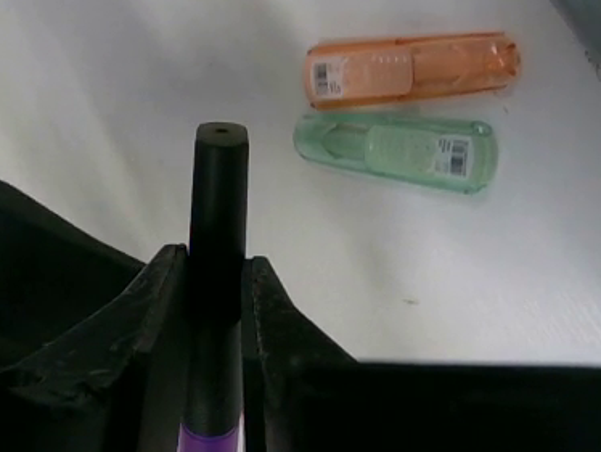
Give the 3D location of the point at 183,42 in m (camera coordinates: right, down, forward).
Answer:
(-0.059, -0.092, 0.310)

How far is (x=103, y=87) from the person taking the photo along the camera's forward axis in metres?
0.346

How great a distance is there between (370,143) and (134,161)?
0.149 meters

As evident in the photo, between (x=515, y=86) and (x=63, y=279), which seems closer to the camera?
(x=63, y=279)

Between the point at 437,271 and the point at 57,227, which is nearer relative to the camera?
the point at 57,227

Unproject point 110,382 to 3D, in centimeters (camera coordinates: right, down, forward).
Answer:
(-2.2, 1.8, 7.2)

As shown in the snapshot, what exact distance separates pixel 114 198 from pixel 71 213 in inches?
1.69

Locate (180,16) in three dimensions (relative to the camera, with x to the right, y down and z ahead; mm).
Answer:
(-60, -105, 308)

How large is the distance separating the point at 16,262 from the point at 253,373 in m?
0.130

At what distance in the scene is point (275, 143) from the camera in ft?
0.968

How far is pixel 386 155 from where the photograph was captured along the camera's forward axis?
0.255 meters

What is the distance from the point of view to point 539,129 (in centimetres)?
23.6

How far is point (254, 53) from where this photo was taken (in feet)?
0.953

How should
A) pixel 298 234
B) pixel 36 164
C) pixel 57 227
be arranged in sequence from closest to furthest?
pixel 57 227 → pixel 298 234 → pixel 36 164

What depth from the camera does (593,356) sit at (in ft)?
0.798

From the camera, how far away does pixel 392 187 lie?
270 millimetres

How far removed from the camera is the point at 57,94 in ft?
1.207

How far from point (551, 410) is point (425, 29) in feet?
0.768

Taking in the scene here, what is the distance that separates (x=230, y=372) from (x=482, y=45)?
0.151 metres

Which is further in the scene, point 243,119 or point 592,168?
point 243,119

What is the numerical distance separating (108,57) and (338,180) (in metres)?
0.155

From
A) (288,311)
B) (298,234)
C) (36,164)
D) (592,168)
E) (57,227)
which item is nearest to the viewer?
(288,311)

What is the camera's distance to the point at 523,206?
0.245 metres
